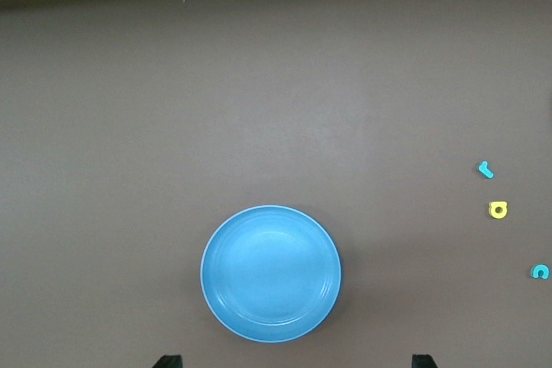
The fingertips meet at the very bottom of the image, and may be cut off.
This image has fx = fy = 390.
| viewer distance to the blue plate near [271, 273] | 0.569 m |
| the blue plate near [271, 273] left or right of hand | left |
